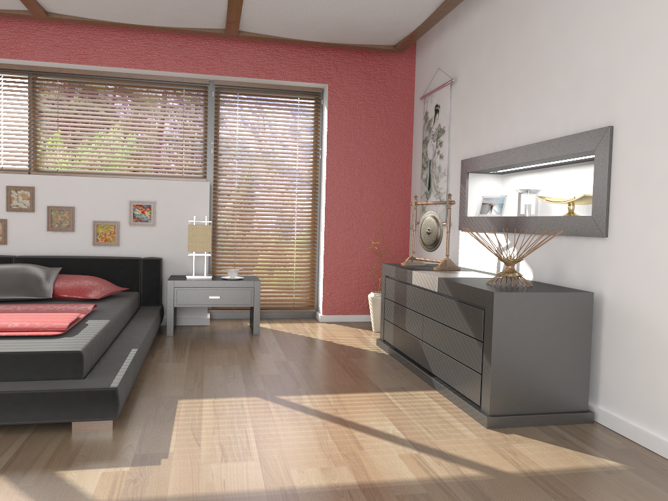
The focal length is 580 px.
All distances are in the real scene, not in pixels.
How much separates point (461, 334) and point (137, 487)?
1.65m

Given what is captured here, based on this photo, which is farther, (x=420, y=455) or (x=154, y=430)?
(x=154, y=430)

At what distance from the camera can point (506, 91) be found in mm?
3608

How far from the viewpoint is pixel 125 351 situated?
9.97 ft

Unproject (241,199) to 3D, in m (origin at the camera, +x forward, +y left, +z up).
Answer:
(5.21, 0.83, 0.46)

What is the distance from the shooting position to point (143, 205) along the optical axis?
4.71 metres

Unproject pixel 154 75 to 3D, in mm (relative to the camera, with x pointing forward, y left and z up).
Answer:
(4913, 1526, 1487)

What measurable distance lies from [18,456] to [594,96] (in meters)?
2.91

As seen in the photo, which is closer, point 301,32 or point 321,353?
point 321,353

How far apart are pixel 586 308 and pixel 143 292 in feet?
10.8

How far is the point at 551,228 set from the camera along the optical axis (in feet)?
10.1

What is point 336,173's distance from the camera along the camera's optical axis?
5131 mm

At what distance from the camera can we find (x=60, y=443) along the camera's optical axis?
2269 mm

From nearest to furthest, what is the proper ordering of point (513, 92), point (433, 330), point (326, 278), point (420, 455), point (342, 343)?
point (420, 455)
point (433, 330)
point (513, 92)
point (342, 343)
point (326, 278)

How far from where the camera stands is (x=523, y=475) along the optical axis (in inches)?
82.5

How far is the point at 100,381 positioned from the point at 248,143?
305 centimetres

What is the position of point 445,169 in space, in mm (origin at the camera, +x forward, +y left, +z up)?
(4484, -862, 629)

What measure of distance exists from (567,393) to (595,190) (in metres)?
0.96

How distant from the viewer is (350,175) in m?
5.16

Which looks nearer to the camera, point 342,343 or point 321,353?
point 321,353

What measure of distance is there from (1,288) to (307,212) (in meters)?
2.51

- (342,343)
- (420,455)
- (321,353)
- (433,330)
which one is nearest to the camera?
(420,455)

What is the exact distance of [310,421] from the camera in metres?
2.60
